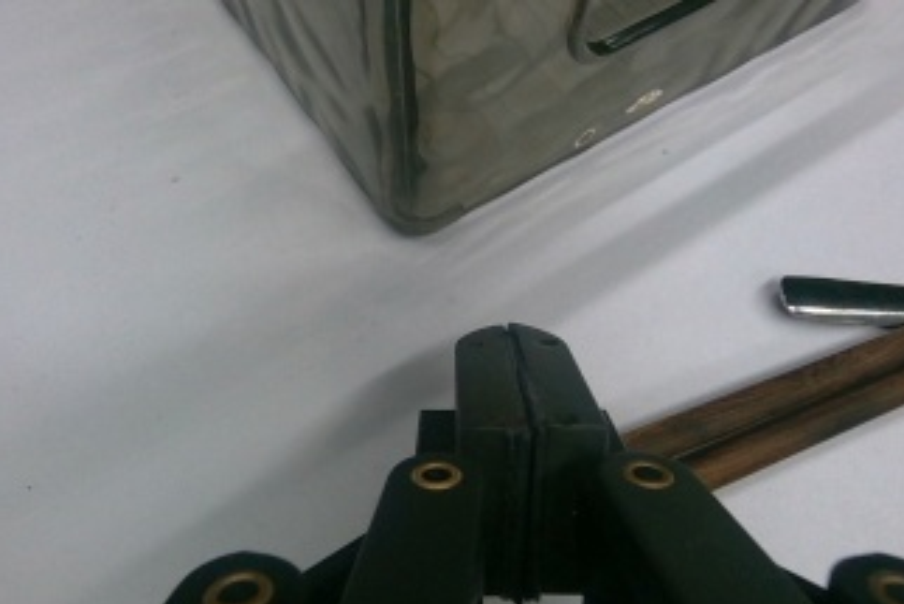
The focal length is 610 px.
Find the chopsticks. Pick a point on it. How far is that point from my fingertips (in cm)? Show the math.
Where the fingertips would meet: at (501, 377), depth ≈ 11.4 cm
Chopsticks: at (838, 380), depth ≈ 11.9 cm
Forward = object depth - fingertip depth = 11.9 - 11.4 = 0.5 cm
Right of the fingertips ≈ 6.7 cm
Down from the fingertips ≈ 0.1 cm
Distance = √(forward² + right² + down²) = √(0.5² + 6.7² + 0.1²) = 6.7 cm
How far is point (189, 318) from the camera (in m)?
0.124
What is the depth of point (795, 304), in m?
0.125
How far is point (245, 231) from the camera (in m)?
0.132
